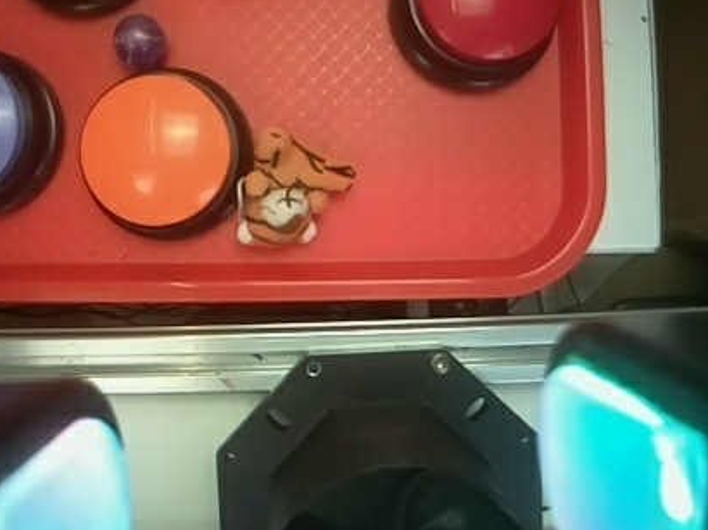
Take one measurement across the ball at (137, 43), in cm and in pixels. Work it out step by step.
Real size ≈ 2.5 cm
Opposite edges: (114, 43), (166, 43)
Apparent size = 166 - 114 = 52 px
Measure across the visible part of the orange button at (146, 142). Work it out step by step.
Real size ≈ 7.7 cm
Opposite edges: (90, 111), (233, 190)
Apparent size = √((233 - 90)² + (190 - 111)²) = 163 px
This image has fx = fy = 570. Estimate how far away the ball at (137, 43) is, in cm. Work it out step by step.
Depth = focal length · real size / apparent size = 570 · 2.5 / 52 = 27.4 cm
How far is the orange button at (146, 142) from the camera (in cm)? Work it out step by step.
Depth = focal length · real size / apparent size = 570 · 7.7 / 163 = 26.9 cm
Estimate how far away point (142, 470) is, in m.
0.28
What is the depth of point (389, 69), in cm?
30.0
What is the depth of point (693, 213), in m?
0.31
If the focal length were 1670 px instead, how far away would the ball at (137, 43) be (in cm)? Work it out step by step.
Depth = focal length · real size / apparent size = 1670 · 2.5 / 52 = 80.3 cm
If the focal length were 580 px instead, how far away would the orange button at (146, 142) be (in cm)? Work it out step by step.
Depth = focal length · real size / apparent size = 580 · 7.7 / 163 = 27.4 cm
